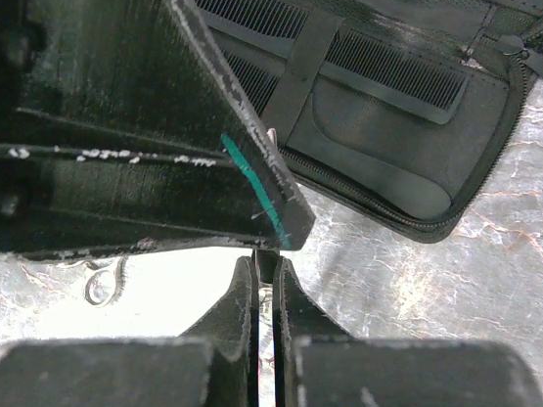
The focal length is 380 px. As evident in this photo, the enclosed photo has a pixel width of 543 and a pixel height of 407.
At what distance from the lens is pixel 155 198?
9.1 cm

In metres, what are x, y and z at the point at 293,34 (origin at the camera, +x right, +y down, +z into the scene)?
(0.012, -0.093, 0.214)

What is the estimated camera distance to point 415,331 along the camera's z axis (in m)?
0.205

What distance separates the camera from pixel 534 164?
0.191m

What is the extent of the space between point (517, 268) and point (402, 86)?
0.110 metres

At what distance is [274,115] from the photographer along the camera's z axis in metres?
0.214

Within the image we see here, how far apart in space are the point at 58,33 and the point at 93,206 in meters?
0.036

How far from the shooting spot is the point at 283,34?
215 mm

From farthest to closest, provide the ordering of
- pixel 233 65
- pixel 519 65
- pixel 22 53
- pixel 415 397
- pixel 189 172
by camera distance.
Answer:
pixel 233 65
pixel 519 65
pixel 189 172
pixel 22 53
pixel 415 397

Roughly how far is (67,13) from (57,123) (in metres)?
0.020

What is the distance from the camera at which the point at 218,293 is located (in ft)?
0.770

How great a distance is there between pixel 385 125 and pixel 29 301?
0.885 ft

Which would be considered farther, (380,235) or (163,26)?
(380,235)

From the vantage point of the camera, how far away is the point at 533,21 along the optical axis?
0.597 feet

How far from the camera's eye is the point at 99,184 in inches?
3.35

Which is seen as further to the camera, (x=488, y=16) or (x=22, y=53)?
(x=488, y=16)

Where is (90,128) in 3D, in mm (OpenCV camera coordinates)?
(-37, -15, 79)

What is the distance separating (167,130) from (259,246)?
0.139 ft

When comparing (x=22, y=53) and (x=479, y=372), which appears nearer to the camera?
(x=479, y=372)

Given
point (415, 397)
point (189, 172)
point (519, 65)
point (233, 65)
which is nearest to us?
point (415, 397)

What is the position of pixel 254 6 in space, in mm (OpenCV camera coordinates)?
(-9, -112, 221)

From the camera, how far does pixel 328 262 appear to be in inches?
8.56

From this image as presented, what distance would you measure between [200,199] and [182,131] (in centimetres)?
1.8
